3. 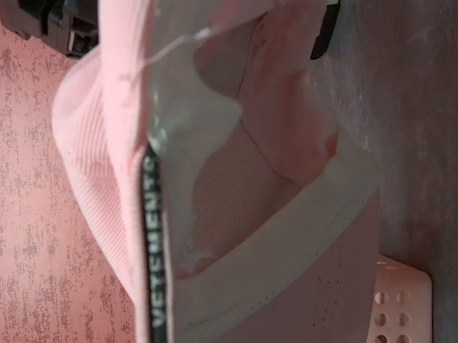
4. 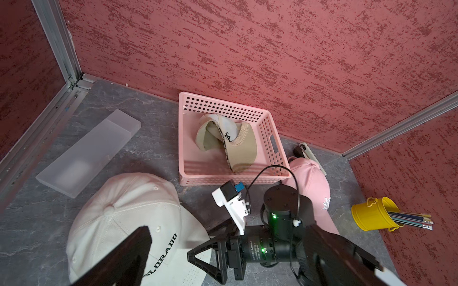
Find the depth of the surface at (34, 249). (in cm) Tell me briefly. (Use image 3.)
50.4 cm or so.
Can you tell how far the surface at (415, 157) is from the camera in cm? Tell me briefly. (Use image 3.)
30.3 cm or so.
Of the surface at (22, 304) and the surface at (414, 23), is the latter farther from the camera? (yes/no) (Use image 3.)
No
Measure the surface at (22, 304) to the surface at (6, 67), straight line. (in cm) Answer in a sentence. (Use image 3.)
My estimate is 35.9 cm.
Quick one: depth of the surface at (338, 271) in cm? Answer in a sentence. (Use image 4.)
The camera is 6.8 cm from the surface at (338, 271).
